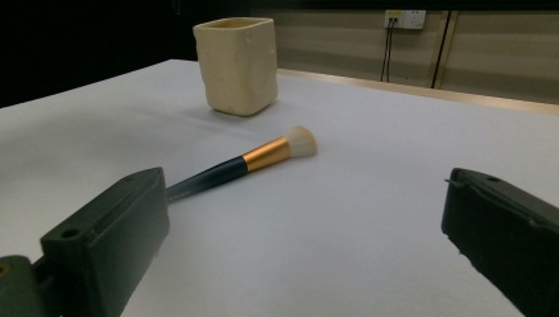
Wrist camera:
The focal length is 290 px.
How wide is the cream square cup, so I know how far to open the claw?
~95mm
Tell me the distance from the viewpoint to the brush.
~275mm
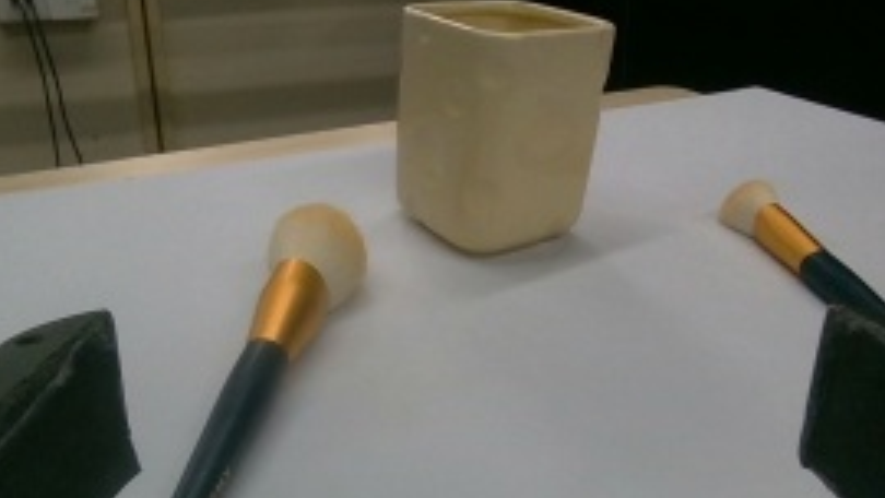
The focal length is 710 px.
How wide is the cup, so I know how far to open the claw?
~97mm
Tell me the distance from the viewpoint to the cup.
~302mm
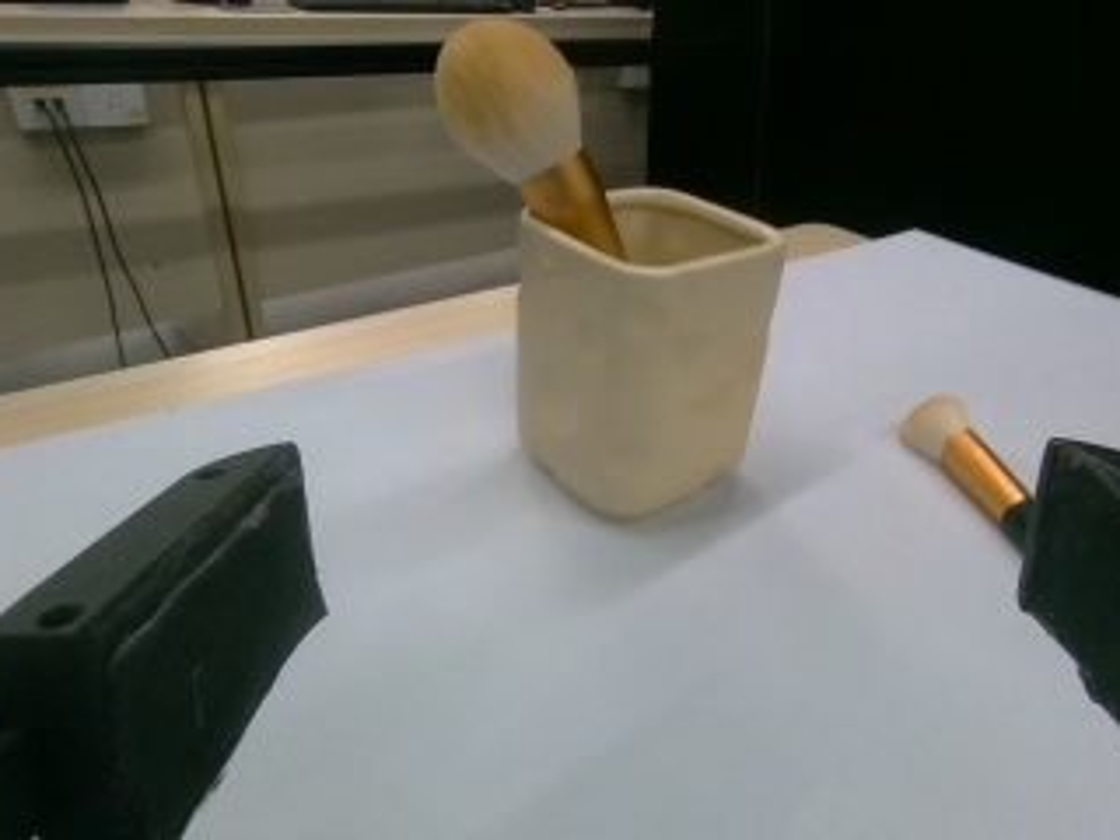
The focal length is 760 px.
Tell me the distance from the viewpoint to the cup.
~253mm
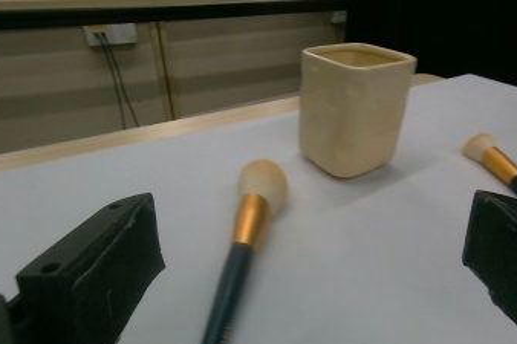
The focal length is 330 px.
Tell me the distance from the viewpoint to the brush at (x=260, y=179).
~262mm
